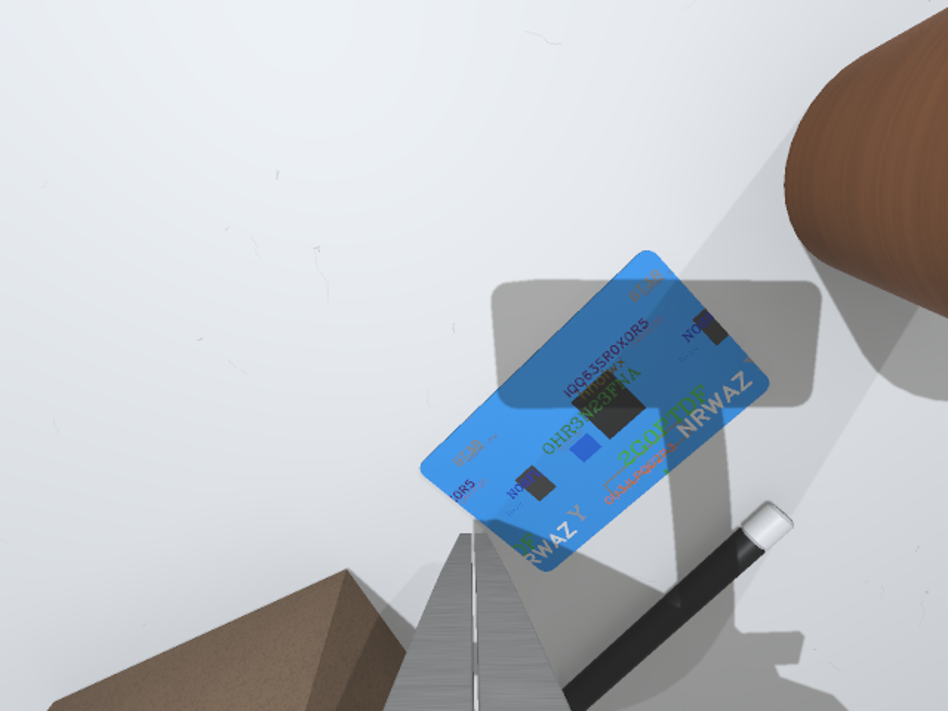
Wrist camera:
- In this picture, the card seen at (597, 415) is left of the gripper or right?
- Should be right.
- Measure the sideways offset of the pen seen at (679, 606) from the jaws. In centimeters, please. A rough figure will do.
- For the pen seen at (679, 606): 6 cm right.
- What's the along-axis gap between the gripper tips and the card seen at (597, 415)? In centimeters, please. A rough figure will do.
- 1 cm in the pointing direction.
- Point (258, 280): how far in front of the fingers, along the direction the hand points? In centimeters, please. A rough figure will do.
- Around 1 cm forward.
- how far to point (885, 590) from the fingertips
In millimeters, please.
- Around 136 mm, I'd say.
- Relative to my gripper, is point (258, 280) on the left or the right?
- Point (258, 280)? left.
